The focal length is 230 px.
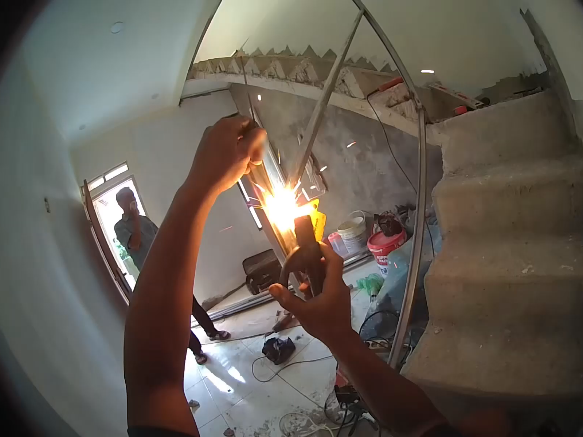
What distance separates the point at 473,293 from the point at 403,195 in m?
1.508

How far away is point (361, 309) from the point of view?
4.970ft

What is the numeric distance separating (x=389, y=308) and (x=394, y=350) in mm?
684

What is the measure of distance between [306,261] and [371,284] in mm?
1575

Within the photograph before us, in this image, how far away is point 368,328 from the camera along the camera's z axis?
121.2cm

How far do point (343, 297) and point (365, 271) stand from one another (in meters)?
1.837

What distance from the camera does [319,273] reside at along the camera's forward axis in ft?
1.074

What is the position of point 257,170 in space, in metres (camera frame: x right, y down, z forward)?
(-0.056, -0.077, 0.355)

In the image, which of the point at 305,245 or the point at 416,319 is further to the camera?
the point at 416,319

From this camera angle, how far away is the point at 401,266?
3.843 ft

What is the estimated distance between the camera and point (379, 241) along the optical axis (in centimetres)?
160.5

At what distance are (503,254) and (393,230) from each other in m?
1.081

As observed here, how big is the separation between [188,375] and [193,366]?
126 millimetres

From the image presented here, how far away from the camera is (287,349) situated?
1.373 m

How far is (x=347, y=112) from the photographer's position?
2.021 metres

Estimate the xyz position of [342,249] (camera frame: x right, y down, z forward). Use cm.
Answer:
(57.0, 34.7, 247.3)

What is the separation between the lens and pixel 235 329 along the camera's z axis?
206.6cm

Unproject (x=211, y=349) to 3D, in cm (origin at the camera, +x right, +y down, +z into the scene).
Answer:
(-80.5, 124.8, 179.5)

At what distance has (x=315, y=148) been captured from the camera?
2472mm
